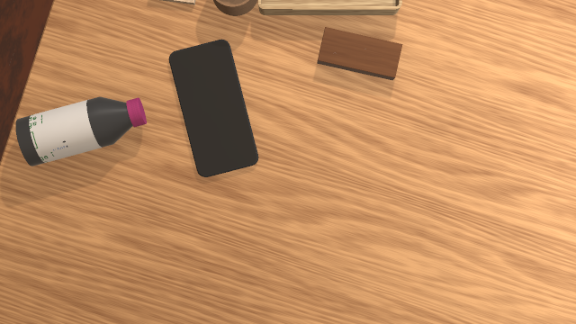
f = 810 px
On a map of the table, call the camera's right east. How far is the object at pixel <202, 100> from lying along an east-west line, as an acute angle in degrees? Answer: 76
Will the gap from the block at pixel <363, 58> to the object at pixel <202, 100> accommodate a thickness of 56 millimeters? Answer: yes
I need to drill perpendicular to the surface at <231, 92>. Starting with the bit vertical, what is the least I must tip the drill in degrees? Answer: 0
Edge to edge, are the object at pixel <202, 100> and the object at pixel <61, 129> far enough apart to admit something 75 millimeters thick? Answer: no
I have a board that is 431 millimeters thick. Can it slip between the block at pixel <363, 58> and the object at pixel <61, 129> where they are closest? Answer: no
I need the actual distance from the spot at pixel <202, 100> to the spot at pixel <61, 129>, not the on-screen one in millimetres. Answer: 154
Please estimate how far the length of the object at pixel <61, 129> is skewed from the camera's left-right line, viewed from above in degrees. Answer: 15
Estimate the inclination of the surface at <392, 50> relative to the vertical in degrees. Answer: 90
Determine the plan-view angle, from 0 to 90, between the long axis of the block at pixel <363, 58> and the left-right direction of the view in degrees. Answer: 13
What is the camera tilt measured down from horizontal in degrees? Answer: 88
